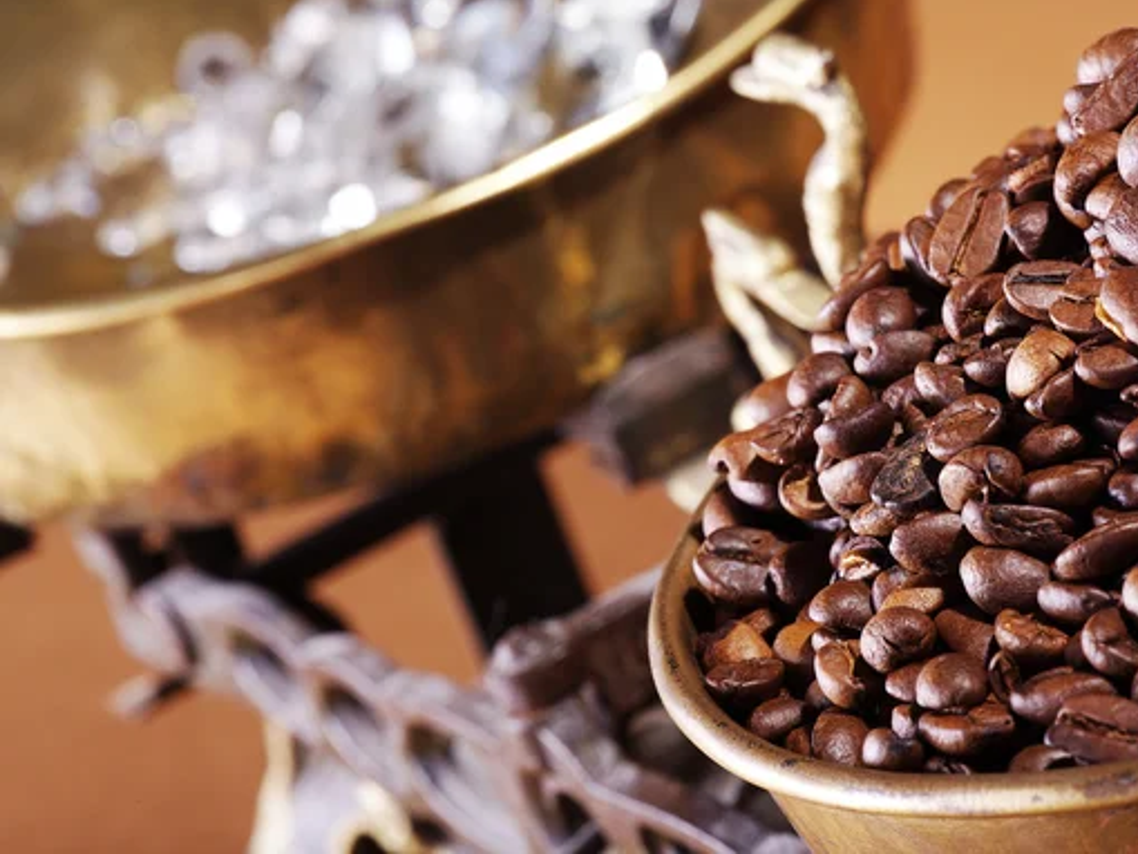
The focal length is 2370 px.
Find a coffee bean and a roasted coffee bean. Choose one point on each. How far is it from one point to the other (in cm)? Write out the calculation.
Coffee bean: at (1018, 526), depth ≈ 26.0 cm
Roasted coffee bean: at (1103, 729), depth ≈ 23.9 cm
Offset in the image plane ≈ 2.0 cm
Depth offset = 26.0 − 23.9 = 2.1 cm
Distance = √(offset in the image plane² + depth offset²) = √(2.0² + 2.1²) = 2.9 cm
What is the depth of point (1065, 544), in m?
0.261
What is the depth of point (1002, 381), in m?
0.274
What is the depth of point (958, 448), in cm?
26.7
